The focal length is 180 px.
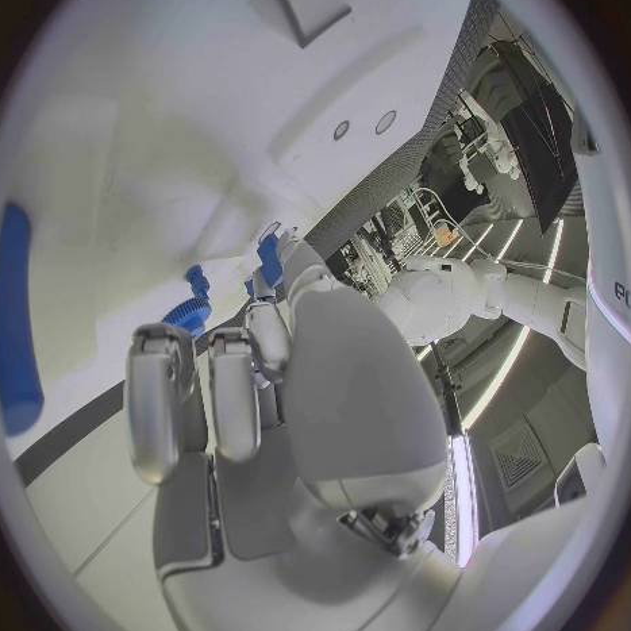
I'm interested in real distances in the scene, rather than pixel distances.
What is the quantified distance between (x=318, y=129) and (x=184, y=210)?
0.261ft

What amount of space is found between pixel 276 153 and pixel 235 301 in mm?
202

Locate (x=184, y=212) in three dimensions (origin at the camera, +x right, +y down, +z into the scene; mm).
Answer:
(-64, -40, 71)

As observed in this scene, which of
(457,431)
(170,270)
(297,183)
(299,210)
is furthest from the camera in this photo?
(457,431)

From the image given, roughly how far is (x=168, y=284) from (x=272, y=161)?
94 millimetres

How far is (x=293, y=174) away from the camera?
0.355 feet

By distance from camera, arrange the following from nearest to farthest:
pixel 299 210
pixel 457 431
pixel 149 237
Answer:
pixel 149 237 < pixel 299 210 < pixel 457 431

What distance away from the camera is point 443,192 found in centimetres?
239.8

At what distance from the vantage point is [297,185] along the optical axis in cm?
12.3

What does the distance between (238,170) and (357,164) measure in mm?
119

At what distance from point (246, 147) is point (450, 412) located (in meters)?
0.800

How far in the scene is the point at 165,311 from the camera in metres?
0.121

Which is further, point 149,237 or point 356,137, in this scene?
point 356,137

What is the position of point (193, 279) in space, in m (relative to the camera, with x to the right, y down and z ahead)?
(-0.091, -0.022, 0.118)

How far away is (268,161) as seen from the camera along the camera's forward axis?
84 millimetres

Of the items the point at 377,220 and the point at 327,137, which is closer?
the point at 327,137

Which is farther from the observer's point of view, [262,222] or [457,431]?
[457,431]

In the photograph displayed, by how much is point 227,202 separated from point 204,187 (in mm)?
20

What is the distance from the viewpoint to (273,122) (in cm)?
6.4

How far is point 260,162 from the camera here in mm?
81

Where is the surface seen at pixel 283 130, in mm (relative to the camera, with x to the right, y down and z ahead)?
(-15, -72, 71)

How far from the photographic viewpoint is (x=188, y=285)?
0.124m

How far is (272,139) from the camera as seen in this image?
7.3cm
